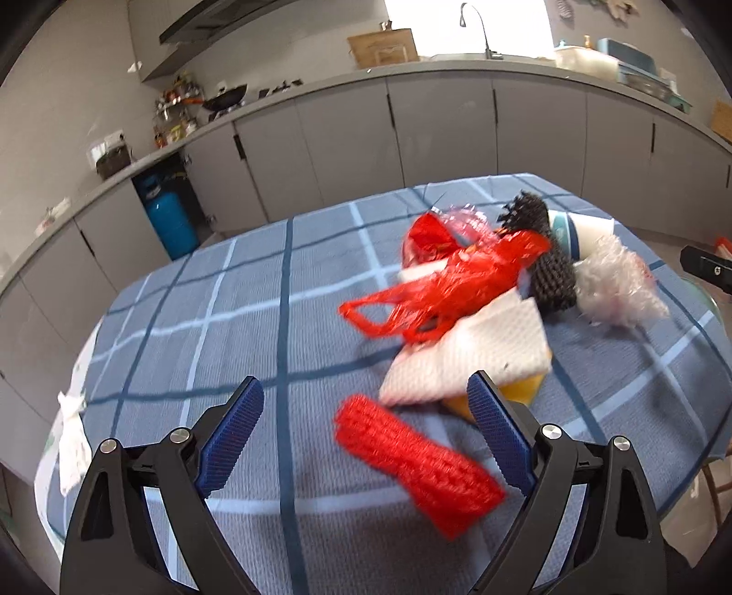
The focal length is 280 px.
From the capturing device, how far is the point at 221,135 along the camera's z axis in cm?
118.4

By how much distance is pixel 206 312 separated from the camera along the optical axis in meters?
0.309

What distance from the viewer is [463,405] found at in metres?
0.154

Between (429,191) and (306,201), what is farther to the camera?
(306,201)

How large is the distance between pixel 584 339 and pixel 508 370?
0.125m

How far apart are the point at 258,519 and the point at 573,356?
25.5 cm

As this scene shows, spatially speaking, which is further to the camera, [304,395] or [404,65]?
[404,65]

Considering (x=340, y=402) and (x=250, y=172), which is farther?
(x=250, y=172)

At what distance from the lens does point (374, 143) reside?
109.0 cm

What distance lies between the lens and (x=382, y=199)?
426 mm

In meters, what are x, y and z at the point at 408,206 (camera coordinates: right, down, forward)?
(0.067, -0.136, 0.390)

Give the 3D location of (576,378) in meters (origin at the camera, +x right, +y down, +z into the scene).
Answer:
(0.158, 0.058, 0.160)

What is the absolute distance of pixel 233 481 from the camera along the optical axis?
155mm

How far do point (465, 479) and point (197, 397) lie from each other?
227 mm

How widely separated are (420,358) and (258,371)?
0.144 metres

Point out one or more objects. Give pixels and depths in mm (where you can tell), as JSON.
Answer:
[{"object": "red foam net", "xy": [412, 458]}, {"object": "white scrap", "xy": [73, 430]}, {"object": "blue checked tablecloth", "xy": [229, 298], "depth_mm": 322}, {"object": "red plastic bag", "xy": [458, 279], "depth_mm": 177}, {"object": "yellow sponge", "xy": [522, 394], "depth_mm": 137}, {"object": "white napkin", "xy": [476, 353], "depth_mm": 140}]

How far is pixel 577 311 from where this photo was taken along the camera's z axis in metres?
0.202

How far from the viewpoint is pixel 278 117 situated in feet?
3.546
